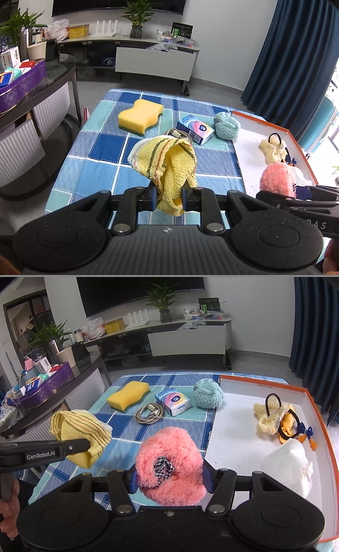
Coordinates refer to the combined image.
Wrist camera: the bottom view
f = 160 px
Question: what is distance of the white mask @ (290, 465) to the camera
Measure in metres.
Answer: 0.15 m

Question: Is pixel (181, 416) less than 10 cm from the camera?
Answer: No

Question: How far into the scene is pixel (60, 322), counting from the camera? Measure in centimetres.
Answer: 149 cm

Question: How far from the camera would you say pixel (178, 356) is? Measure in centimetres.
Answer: 152 cm

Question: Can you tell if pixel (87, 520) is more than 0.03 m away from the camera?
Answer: Yes

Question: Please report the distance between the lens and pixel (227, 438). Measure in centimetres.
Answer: 27 cm

